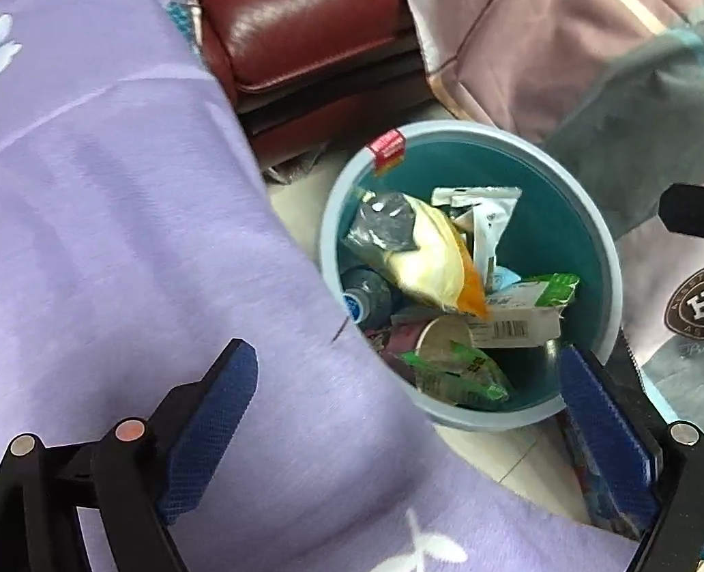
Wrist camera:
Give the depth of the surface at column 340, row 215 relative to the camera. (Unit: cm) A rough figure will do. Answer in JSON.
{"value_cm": 27}
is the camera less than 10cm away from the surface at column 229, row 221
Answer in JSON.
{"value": false}
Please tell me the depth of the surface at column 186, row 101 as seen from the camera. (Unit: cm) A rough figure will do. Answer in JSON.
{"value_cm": 21}
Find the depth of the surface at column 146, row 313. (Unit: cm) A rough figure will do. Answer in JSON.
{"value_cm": 16}
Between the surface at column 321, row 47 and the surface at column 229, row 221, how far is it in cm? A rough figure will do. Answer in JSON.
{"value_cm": 34}
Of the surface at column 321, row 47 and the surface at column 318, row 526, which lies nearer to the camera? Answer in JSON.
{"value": "surface at column 318, row 526"}
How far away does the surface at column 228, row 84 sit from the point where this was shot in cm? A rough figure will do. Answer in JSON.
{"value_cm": 38}
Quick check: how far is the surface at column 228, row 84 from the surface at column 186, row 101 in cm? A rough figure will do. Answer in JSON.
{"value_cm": 20}
